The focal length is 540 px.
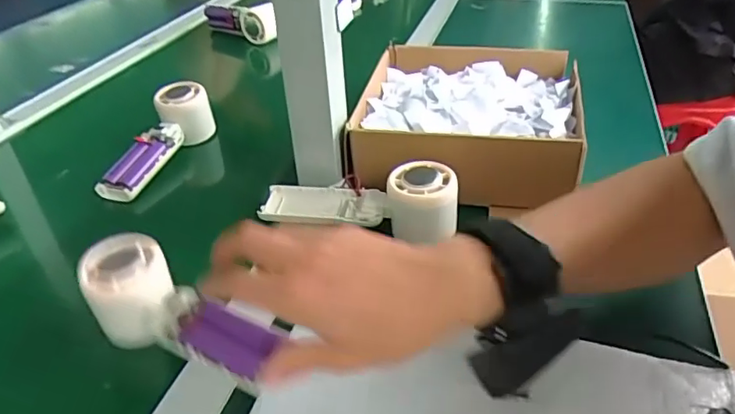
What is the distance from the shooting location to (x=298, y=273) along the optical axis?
0.945 ft

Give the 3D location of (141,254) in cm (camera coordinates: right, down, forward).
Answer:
(-16.0, 3.3, 38.4)

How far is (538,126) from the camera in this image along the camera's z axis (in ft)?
1.60

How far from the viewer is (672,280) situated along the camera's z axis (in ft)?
1.17

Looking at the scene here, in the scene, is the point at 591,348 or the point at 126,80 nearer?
the point at 591,348

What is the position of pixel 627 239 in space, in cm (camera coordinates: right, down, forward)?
(15.9, 2.0, 33.2)

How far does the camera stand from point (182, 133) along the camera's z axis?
58.9cm

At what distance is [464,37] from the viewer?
100.4 centimetres

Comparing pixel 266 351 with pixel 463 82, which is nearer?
pixel 266 351

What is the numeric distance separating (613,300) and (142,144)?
0.47m

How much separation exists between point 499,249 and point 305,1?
0.23 meters

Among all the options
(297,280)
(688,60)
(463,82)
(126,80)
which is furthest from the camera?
(688,60)

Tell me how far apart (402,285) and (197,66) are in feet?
3.73

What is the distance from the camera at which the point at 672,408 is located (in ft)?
1.04

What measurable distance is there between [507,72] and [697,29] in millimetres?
902

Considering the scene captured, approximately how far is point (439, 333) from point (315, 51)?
0.789 ft

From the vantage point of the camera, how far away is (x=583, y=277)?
0.33 metres

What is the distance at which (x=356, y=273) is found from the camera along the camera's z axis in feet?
0.92

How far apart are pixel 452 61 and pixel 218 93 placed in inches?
33.34

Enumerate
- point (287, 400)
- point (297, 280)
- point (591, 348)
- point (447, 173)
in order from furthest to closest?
point (447, 173)
point (591, 348)
point (287, 400)
point (297, 280)

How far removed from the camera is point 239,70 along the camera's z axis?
1.24 metres

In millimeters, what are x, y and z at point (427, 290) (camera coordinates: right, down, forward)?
(31, 43, 280)

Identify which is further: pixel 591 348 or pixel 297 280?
pixel 591 348
